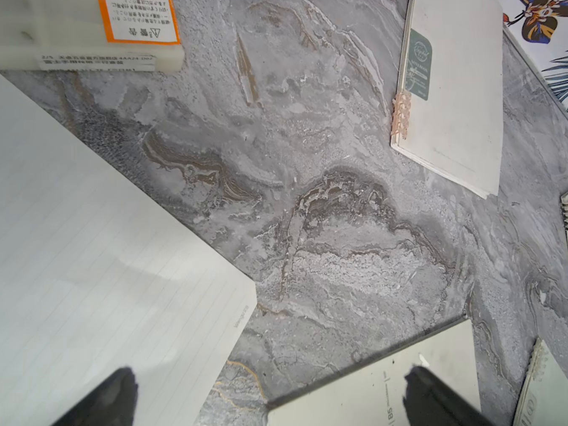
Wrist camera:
With col = 1 - int(2 * x / width), which index would the page @ [44, 280] get, column 1 or column 0?
column 1
If the next step is grabbing the page @ [44, 280], which way, right or left in the camera image, should the gripper head?
left
Someone sees this photo directly on a screen. Which half, right or left, should they look at to find the part of the cream card notebook cover @ [447, 113]?
right
